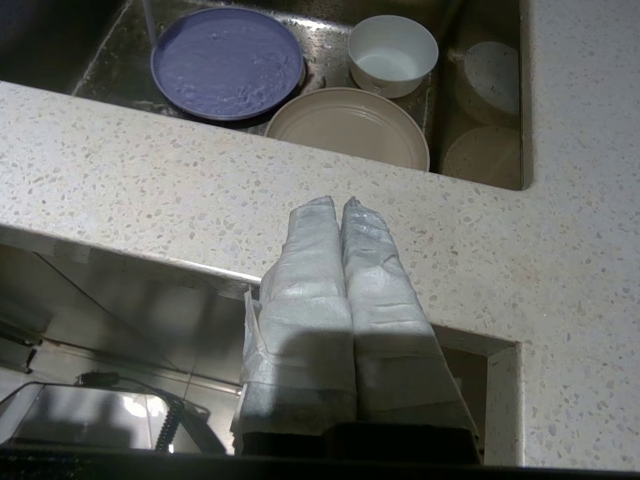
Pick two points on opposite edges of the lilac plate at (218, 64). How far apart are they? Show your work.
Real span ~ 20.2 cm
Opposite edges: (150, 64), (305, 64)
Apparent span = 305 - 150 = 155 px
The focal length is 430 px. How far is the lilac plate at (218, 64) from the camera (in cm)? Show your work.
Depth = focal length * real span / apparent span = 430 * 20.2 / 155 = 56.0 cm
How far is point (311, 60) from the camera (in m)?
0.605
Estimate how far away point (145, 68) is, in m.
0.582
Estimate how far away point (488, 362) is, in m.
0.240
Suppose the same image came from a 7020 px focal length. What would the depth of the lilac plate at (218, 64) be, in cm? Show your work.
Depth = focal length * real span / apparent span = 7020 * 20.2 / 155 = 914.9 cm
